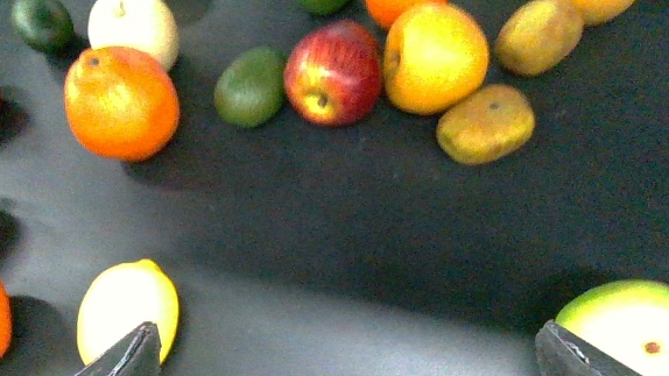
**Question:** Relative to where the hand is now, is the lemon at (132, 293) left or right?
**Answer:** Confirmed: left.

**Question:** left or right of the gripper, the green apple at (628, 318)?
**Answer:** Right, I think.

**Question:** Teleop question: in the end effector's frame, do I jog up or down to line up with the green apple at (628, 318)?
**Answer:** Go down.

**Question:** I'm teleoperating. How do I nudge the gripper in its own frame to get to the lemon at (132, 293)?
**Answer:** The gripper should go 124 millimeters to the left, 117 millimeters down and 170 millimeters forward.

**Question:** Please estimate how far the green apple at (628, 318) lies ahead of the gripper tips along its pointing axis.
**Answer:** That'd be 114 millimeters.

